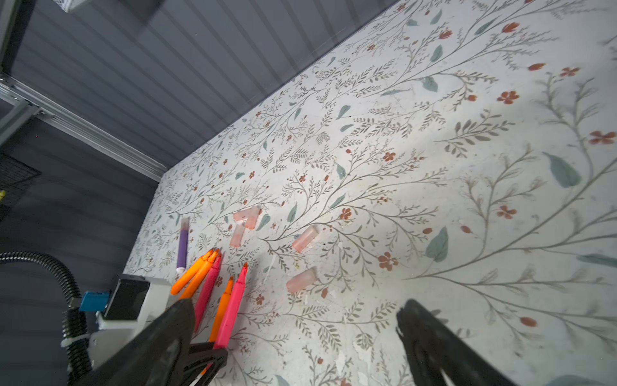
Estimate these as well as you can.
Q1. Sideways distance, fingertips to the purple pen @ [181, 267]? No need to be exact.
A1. left 23 centimetres

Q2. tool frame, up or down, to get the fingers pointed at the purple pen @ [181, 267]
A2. down

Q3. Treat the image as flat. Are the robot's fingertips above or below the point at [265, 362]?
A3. above

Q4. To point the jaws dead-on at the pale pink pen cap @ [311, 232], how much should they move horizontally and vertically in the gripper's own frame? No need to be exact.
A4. right 2 centimetres / down 9 centimetres

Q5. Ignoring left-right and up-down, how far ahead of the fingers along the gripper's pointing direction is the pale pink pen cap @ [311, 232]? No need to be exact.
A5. 17 centimetres

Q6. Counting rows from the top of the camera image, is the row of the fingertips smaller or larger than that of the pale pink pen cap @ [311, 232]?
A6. larger

